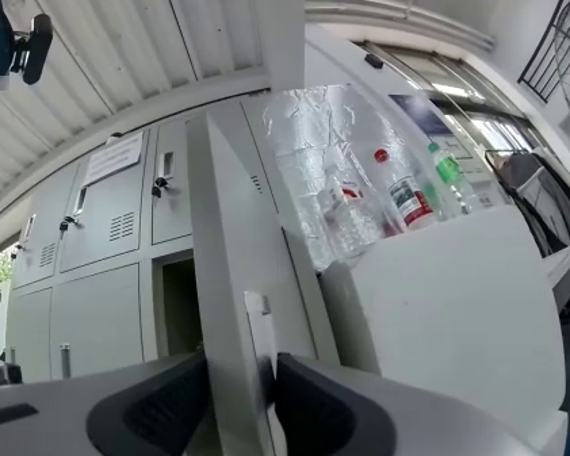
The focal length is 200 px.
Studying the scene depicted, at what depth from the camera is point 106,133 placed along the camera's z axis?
3.724 ft

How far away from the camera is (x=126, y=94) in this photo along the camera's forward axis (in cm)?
116.0

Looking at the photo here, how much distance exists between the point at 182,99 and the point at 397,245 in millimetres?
1585

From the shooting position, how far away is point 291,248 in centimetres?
36.8

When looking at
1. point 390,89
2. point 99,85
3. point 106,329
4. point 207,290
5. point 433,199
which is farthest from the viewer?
point 390,89

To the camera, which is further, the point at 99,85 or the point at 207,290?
the point at 99,85

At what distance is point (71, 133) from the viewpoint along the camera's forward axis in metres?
1.101

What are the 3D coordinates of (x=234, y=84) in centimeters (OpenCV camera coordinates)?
(-31.2, -102.3, 128.4)

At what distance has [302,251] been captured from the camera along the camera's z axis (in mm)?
367

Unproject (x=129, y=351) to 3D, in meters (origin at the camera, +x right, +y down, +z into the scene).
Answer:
(-0.277, 0.222, 0.261)

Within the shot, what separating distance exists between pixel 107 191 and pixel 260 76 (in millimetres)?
1339

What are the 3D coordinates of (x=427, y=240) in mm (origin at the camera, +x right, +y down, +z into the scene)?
(240, 15, 321)

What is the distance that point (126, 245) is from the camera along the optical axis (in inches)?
14.01

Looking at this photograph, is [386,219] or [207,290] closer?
[207,290]

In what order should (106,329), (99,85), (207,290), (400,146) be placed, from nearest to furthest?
(207,290)
(106,329)
(400,146)
(99,85)

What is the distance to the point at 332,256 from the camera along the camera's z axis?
0.367 metres

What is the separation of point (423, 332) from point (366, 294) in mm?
106

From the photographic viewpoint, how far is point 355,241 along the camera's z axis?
0.387 meters

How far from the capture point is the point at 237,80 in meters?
1.269

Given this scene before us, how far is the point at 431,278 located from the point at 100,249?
0.653 m

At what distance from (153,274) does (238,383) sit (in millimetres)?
344

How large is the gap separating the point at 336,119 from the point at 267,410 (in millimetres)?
622
